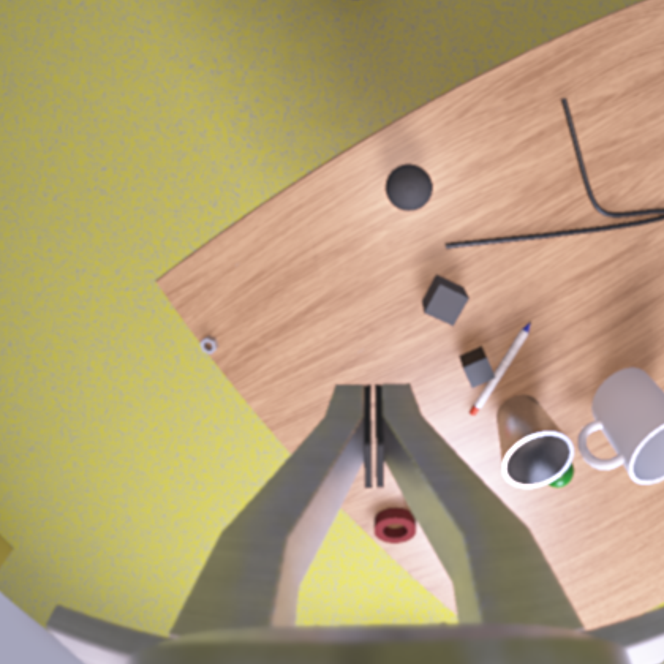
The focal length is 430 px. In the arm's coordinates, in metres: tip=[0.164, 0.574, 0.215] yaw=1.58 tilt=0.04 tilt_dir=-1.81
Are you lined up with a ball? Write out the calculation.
Ball: pixel (408, 187)
Going straight down, the gripper lands at: (381, 227)
Error right in the picture ≈ 0.021 m
Error up in the picture ≈ 0.040 m
Picture right, in the arm's axes = (cos(yaw), sin(yaw)) = (cos(1.58), sin(1.58)) = (-0.009, 1.000)
Picture up, in the arm's axes = (-sin(yaw), cos(yaw)) = (-1.000, -0.009)
Move = error right × picture right + error up × picture up = 0.021 × (-0.009, 1.000) + 0.040 × (-1.000, -0.009) = (-0.040, 0.021) m
Goal = tip + move = (0.164, 0.574) + (-0.040, 0.021) = (0.124, 0.595) m
Length of the move = √((-0.040)² + 0.021²) = 0.045 m
Lined up (within 0.02 m)? 0.045 ≥ 0.02, so no
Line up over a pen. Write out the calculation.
Pen: pixel (500, 369)
Going straight down, the gripper lands at: (381, 227)
Error right in the picture ≈ 0.119 m
Error up in the picture ≈ -0.142 m
Picture right, in the arm's axes = (cos(yaw), sin(yaw)) = (cos(1.58), sin(1.58)) = (-0.009, 1.000)
Picture up, in the arm's axes = (-sin(yaw), cos(yaw)) = (-1.000, -0.009)
Move = error right × picture right + error up × picture up = 0.119 × (-0.009, 1.000) + (-0.142) × (-1.000, -0.009) = (0.141, 0.120) m
Goal = tip + move = (0.164, 0.574) + (0.141, 0.120) = (0.305, 0.694) m
Length of the move = √(0.141² + 0.120²) = 0.185 m
Lined up before the move (within 0.02 m)? 0.185 ≥ 0.02, so no
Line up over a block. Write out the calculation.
Block: pixel (445, 299)
Going straight down, the gripper lands at: (381, 227)
Error right in the picture ≈ 0.054 m
Error up in the picture ≈ -0.058 m
Picture right, in the arm's axes = (cos(yaw), sin(yaw)) = (cos(1.58), sin(1.58)) = (-0.009, 1.000)
Picture up, in the arm's axes = (-sin(yaw), cos(yaw)) = (-1.000, -0.009)
Move = error right × picture right + error up × picture up = 0.054 × (-0.009, 1.000) + (-0.058) × (-1.000, -0.009) = (0.058, 0.055) m
Goal = tip + move = (0.164, 0.574) + (0.058, 0.055) = (0.222, 0.629) m
Length of the move = √(0.058² + 0.055²) = 0.080 m
Lined up before the move (within 0.02 m)? 0.080 ≥ 0.02, so no
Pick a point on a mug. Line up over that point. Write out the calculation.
Mug: pixel (636, 419)
Going straight down, the gripper lands at: (381, 227)
Error right in the picture ≈ 0.250 m
Error up in the picture ≈ -0.168 m
Picture right, in the arm's axes = (cos(yaw), sin(yaw)) = (cos(1.58), sin(1.58)) = (-0.009, 1.000)
Picture up, in the arm's axes = (-sin(yaw), cos(yaw)) = (-1.000, -0.009)
Move = error right × picture right + error up × picture up = 0.250 × (-0.009, 1.000) + (-0.168) × (-1.000, -0.009) = (0.166, 0.252) m
Goal = tip + move = (0.164, 0.574) + (0.166, 0.252) = (0.330, 0.826) m
Length of the move = √(0.166² + 0.252²) = 0.302 m
Lined up before the move (within 0.02 m)? 0.302 ≥ 0.02, so no
